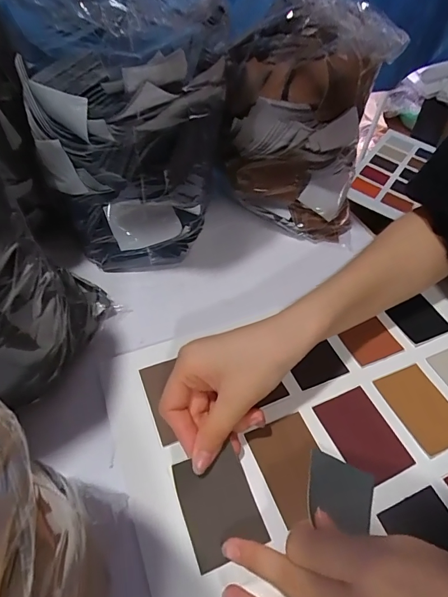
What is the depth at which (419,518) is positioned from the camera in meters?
0.257

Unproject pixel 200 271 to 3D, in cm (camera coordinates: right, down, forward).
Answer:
(-2.5, -3.0, 41.0)

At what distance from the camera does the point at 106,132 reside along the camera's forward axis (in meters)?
0.290

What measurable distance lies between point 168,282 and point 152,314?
0.045m

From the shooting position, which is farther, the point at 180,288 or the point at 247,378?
the point at 180,288

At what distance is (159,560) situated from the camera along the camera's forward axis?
237mm

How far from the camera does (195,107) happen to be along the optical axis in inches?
12.64

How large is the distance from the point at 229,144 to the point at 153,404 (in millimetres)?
272

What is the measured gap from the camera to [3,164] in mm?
324

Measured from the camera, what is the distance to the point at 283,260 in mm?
433

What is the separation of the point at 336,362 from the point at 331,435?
6.5 centimetres

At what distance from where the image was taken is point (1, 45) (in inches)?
11.45

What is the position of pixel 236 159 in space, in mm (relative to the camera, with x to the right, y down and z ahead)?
(14, -150, 407)

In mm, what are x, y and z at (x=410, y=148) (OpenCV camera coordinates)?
(511, -412, 1030)

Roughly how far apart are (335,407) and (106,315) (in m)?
0.219

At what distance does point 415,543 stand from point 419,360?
0.168 metres

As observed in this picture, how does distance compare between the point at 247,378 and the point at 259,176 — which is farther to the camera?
the point at 259,176

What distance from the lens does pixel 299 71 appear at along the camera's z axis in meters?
0.337

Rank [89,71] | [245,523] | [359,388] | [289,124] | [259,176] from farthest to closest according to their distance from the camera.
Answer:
[259,176] → [289,124] → [359,388] → [89,71] → [245,523]

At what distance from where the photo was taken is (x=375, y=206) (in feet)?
2.968

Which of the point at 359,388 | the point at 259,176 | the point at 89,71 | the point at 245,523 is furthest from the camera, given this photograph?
the point at 259,176

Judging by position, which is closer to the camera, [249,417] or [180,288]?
[249,417]

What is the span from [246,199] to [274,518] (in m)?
0.320
